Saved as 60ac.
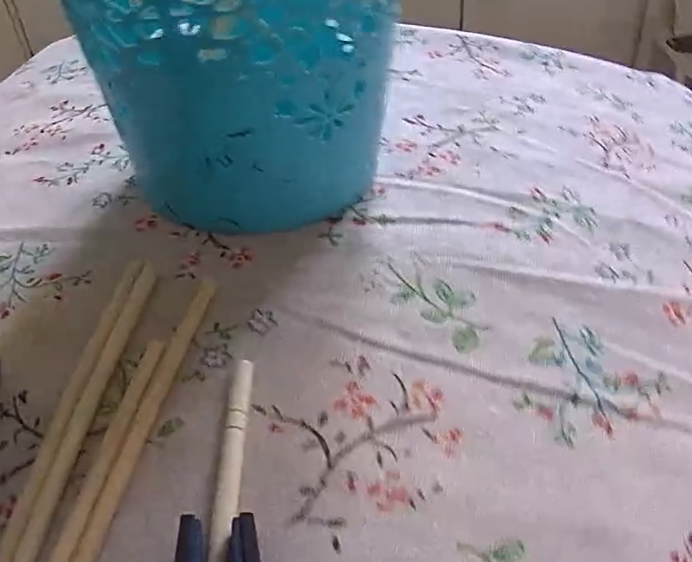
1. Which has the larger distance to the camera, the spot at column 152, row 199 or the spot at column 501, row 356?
The spot at column 152, row 199.
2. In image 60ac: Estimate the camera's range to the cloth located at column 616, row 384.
About 0.156 m.
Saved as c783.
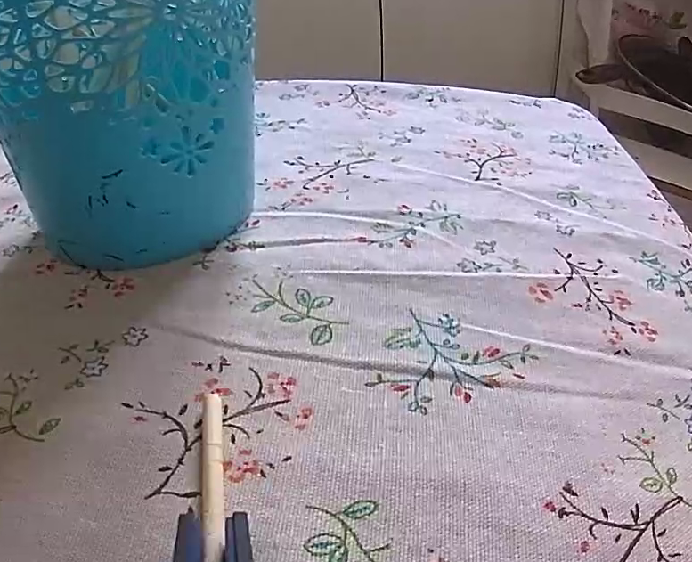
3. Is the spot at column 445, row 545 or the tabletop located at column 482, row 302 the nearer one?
The spot at column 445, row 545.
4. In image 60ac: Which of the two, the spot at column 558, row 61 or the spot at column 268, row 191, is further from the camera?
The spot at column 558, row 61.
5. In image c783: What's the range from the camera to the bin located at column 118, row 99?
About 0.167 m.
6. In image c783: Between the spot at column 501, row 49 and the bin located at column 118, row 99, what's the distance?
About 1.071 m.
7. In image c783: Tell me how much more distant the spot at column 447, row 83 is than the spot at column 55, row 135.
About 0.958 m.
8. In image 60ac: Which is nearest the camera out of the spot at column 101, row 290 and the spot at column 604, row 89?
The spot at column 101, row 290.
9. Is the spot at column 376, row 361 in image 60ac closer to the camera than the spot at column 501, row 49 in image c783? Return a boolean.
True
